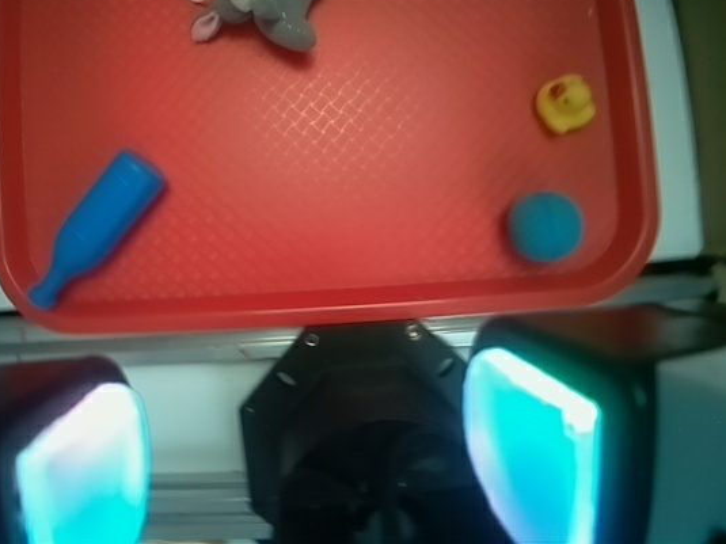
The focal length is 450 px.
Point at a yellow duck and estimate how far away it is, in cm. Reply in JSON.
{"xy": [565, 99], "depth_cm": 25.6}
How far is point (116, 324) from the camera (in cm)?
25.9
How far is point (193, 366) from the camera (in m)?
0.275
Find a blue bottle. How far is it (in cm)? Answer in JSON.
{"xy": [130, 183], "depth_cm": 24.8}
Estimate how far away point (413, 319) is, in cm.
25.6
